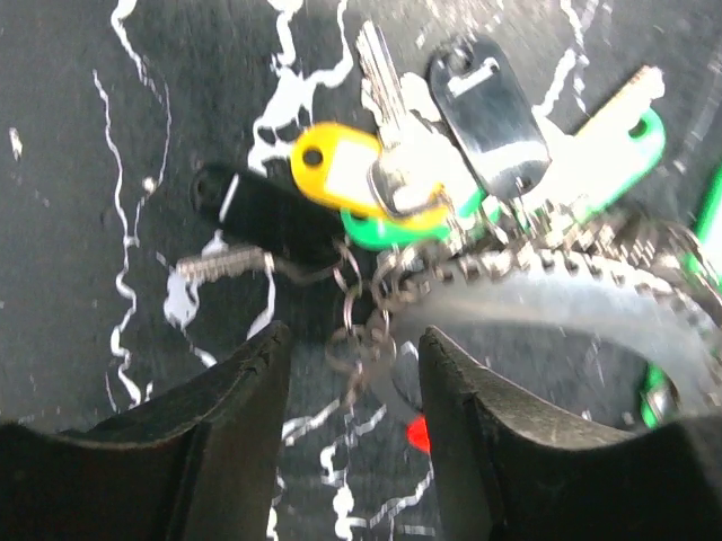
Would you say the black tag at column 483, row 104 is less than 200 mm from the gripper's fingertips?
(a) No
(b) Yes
(b) Yes
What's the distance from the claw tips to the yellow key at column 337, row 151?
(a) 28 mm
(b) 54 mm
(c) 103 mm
(b) 54 mm
